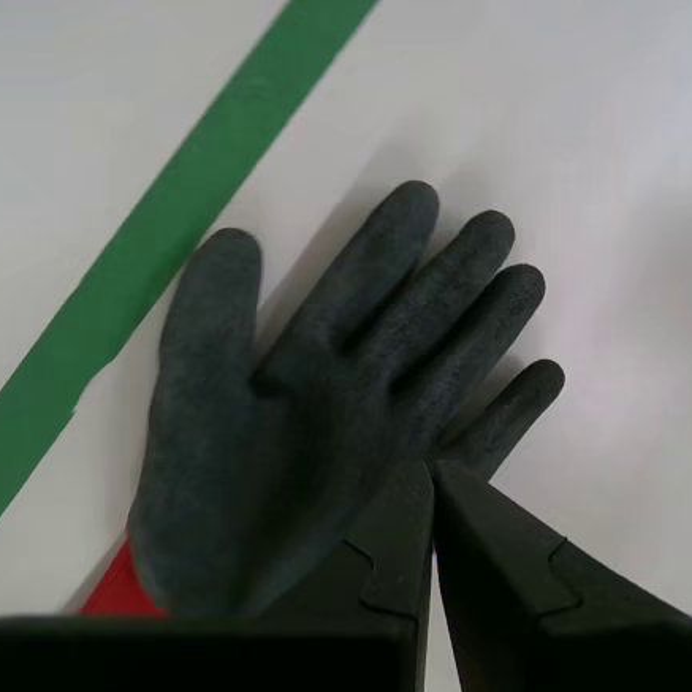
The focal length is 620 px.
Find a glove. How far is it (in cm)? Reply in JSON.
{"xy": [311, 412], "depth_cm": 21.8}
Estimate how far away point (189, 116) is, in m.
0.22
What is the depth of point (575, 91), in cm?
24.5
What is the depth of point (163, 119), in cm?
22.1
